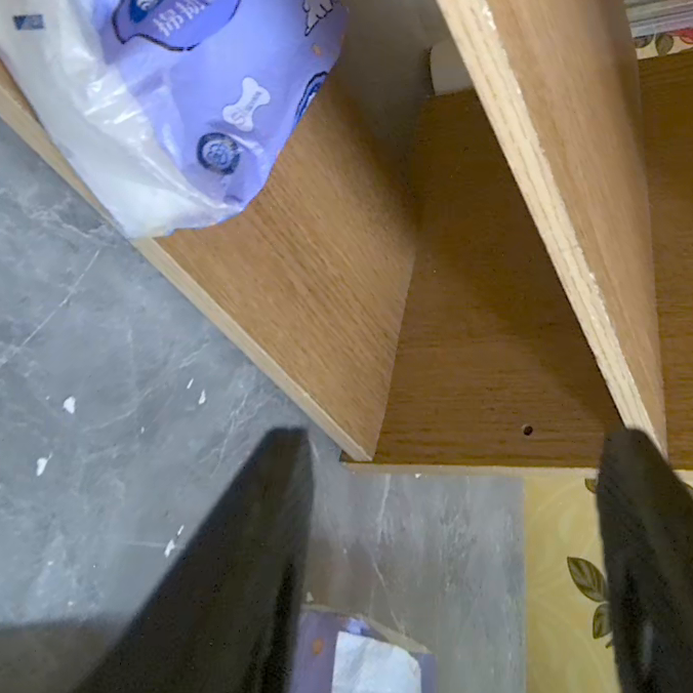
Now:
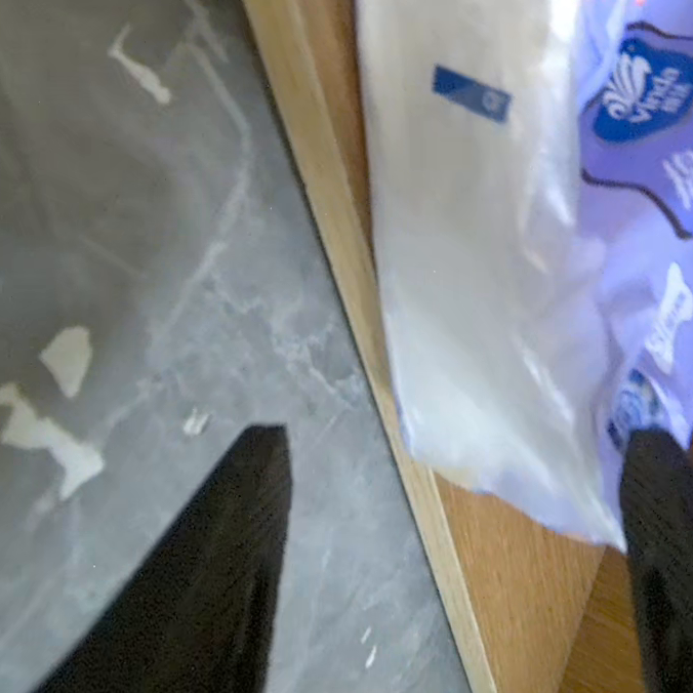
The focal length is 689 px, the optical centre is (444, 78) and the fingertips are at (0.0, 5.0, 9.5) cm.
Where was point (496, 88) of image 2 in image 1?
[35, 14]
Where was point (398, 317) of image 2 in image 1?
[71, 157]
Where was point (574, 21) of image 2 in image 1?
out of view
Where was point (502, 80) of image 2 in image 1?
[35, 9]
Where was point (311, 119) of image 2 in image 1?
out of view
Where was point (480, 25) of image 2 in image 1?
out of view
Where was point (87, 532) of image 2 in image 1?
out of view
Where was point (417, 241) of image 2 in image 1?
[47, 107]
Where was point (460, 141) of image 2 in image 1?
[35, 47]
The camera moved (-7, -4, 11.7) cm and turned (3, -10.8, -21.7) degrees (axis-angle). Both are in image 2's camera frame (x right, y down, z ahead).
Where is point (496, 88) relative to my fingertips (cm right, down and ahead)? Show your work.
Match in image 1: (35, 14)
Lens distortion: small
Without the rotation = (35, 14) rotated by (-3, 10.8, 21.7) degrees = (234, -57)
Disparity in x = 234 − 496 = -262 px
Pixels from centre = 234 − 444 = -210 px
Depth = (focal length × move right − pixels from centre × move ahead) ÷ disparity = (689 × (-7) − (-210) × 11.7) ÷ (-262) = (-4823 − (-2457)) ÷ (-262) = -2366 ÷ (-262) = 9.0 cm
Right of the camera = (x − centre x) × depth ÷ focal length = (496 − 444) × 9.0 ÷ 689 = 0.7 cm
Down from the camera = (y − centre y) × depth ÷ focal length = (88 − 78) × 9.0 ÷ 689 = 0.1 cm
Offset = (right, down, depth) − fingertips = (0.7, 0.1, 9.0) − (0.0, 5.0, 9.5) = (0.7, -4.9, -0.5) cm
Between the fingers? no
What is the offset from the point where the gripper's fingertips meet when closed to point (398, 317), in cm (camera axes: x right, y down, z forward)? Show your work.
Match in image 1: (71, 157)
Lens distortion: small
Without the rotation = (71, 157) rotated by (-3, 10.8, 21.7) degrees = (213, 76)
Disparity in y = 76 − 317 = -241 px
Pixels from centre = 76 − 78 = -2 px
Depth = (focal length × move down − pixels from centre × move ahead) ÷ disparity = (689 × (-4) − (-2) × 11.7) ÷ (-241) = (-2756 − (-23.4)) ÷ (-241) = -2732.6 ÷ (-241) = 11.3 cm
Right of the camera ≈ -0.8 cm
Down from the camera ≈ 3.7 cm
Offset = (right, down, depth) − fingertips = (-0.8, 3.7, 11.3) − (0.0, 5.0, 9.5) = (-0.8, -1.3, 1.8) cm
Between the fingers? no
